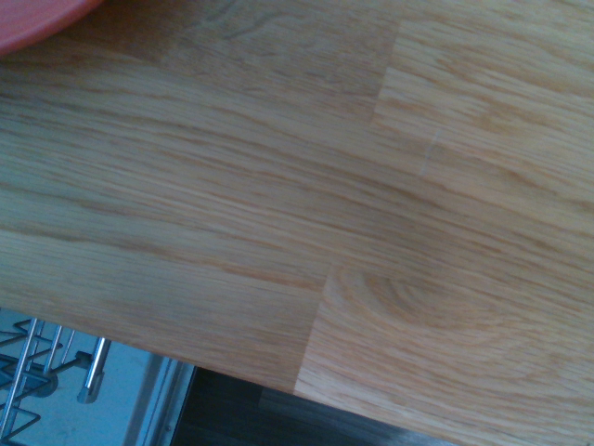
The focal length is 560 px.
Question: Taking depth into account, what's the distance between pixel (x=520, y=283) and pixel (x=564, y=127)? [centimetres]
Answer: 5.8 cm

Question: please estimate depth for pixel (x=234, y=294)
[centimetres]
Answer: 20.4 cm

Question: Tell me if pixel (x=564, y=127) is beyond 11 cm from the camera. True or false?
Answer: True

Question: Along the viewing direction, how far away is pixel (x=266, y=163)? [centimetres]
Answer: 20.3 cm

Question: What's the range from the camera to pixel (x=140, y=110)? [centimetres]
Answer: 20.3 cm

